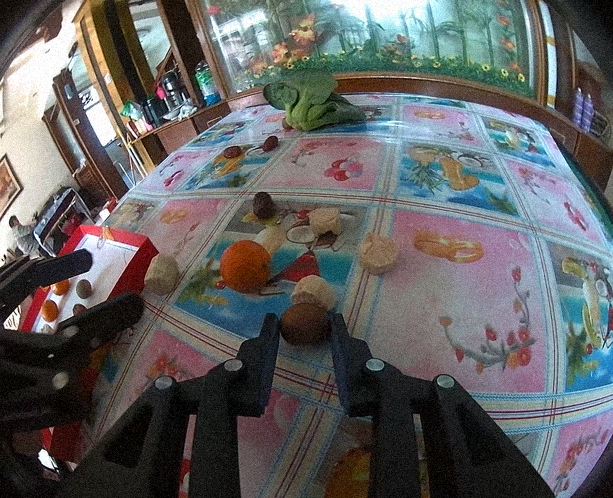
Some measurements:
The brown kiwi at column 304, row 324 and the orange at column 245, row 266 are 5.2 centimetres apart.
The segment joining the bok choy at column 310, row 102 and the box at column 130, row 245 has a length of 31.5 centimetres.
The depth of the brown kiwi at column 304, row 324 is 11.4 centimetres.
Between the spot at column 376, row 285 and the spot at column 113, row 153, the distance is 467.2 centimetres.
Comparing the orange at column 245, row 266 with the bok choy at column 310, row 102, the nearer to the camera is the orange.
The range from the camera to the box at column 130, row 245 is 22.2 centimetres.
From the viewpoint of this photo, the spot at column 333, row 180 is 22.3 centimetres away.
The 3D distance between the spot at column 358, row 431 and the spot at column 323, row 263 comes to 10.9 centimetres.
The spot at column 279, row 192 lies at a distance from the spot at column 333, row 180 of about 5.5 centimetres.
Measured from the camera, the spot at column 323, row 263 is 16.1 centimetres away.
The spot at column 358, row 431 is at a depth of 9.0 centimetres.
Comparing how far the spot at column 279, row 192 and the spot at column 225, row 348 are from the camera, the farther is the spot at column 279, row 192.
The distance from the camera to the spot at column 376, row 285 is 14.1 centimetres.
